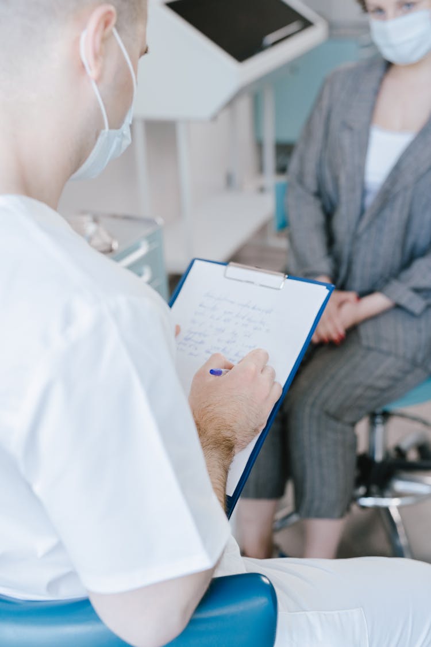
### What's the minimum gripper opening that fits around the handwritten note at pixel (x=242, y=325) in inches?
Best guess: 7.4 inches.

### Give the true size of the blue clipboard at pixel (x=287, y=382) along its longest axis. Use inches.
It's about 10.6 inches long.

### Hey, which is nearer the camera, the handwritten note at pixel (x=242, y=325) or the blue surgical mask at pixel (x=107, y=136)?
The closer one is the blue surgical mask.

